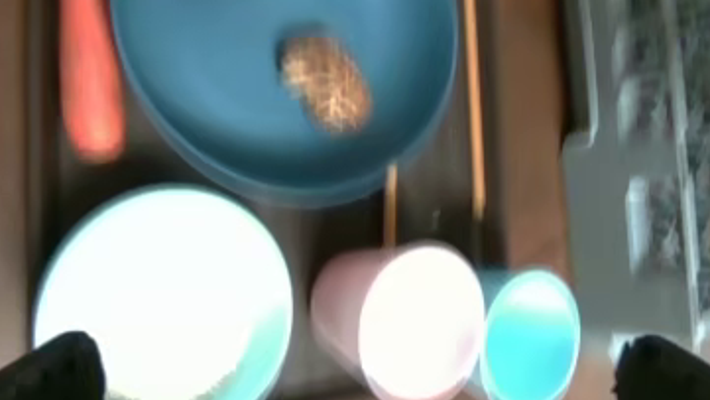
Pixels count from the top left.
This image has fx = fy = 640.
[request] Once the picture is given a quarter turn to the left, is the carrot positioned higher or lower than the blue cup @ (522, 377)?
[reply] Lower
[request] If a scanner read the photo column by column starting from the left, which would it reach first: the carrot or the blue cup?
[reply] The carrot
